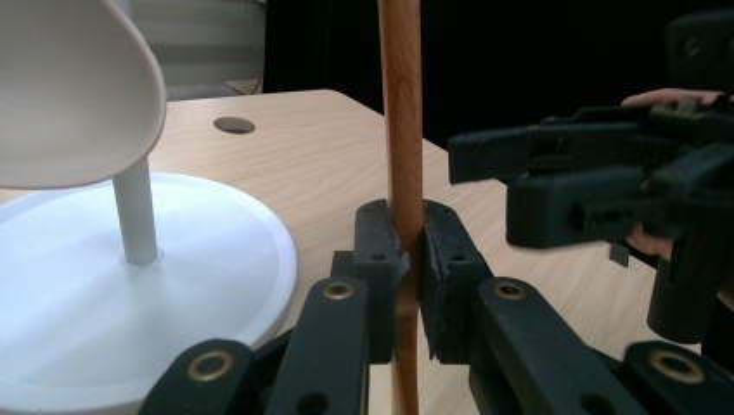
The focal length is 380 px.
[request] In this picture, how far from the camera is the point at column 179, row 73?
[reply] 1520 mm, roughly.
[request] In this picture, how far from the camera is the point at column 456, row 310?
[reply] 79 mm, roughly.
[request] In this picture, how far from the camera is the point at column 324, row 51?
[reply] 1422 mm, roughly.
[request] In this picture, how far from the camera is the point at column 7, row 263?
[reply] 223 mm, roughly.
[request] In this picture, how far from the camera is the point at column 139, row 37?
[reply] 129 mm, roughly.
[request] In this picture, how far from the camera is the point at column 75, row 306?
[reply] 211 mm, roughly.
